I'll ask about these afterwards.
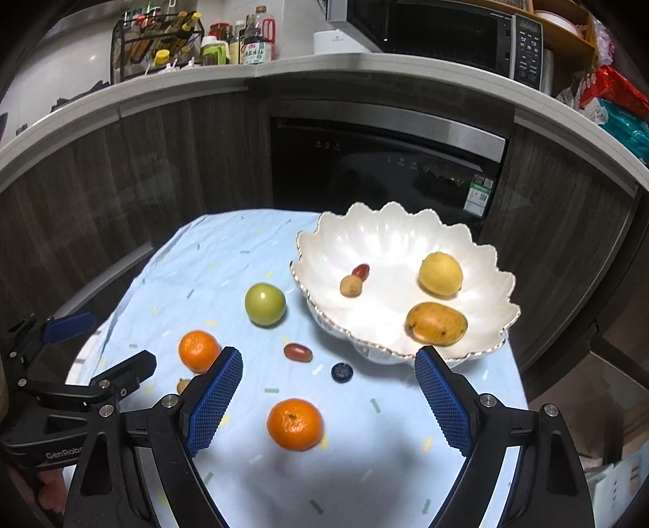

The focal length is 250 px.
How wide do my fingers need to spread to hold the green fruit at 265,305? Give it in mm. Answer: Around 48 mm
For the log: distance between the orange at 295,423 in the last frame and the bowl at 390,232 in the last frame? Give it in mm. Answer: Around 312 mm
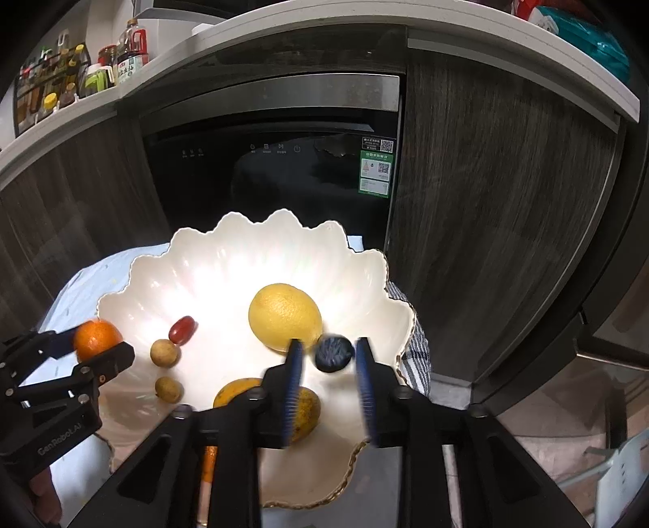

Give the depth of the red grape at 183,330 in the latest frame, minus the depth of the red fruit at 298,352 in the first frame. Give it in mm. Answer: -40 mm
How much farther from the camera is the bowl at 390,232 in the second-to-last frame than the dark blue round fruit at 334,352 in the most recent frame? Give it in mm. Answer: 269 mm
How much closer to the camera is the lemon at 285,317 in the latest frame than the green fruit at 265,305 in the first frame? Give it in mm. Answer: 84 mm
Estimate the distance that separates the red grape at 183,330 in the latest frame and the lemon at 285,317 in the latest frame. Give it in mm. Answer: Around 116 mm
